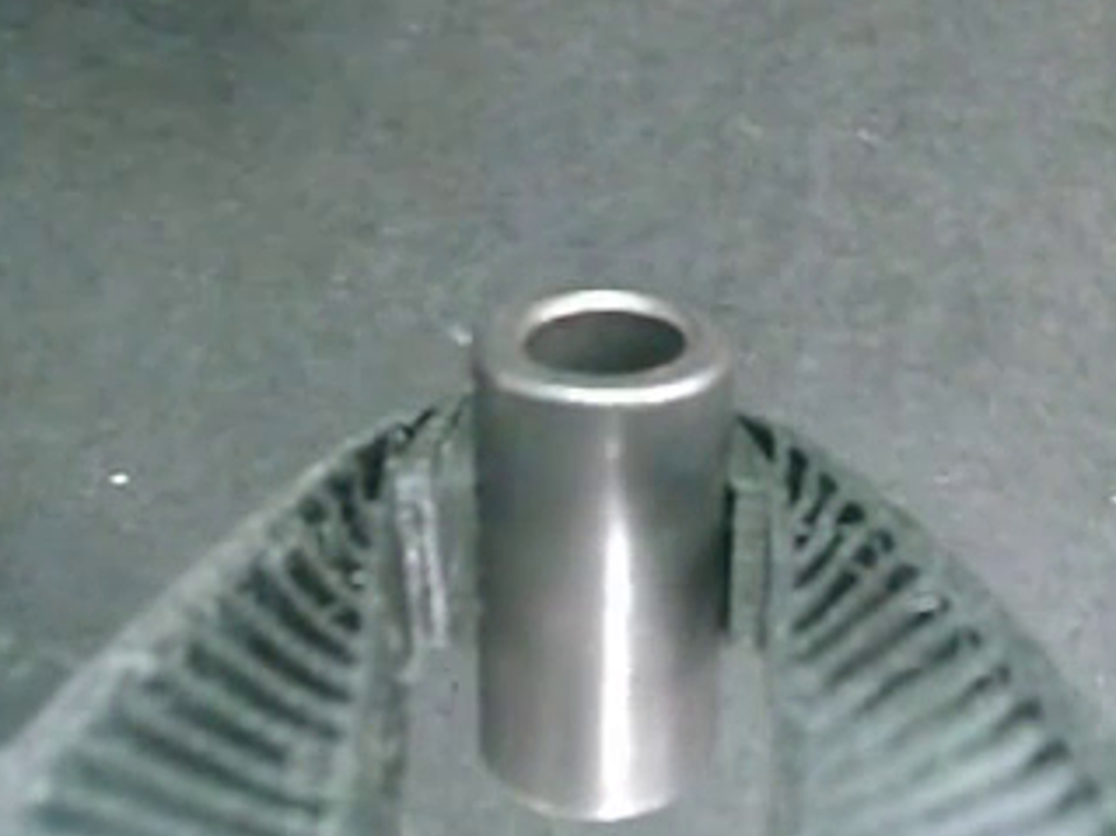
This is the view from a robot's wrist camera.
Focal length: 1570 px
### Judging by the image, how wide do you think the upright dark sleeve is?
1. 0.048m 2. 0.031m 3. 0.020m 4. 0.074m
3

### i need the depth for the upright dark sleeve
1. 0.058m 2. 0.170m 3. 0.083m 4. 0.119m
4

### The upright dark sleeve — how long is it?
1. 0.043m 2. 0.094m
1

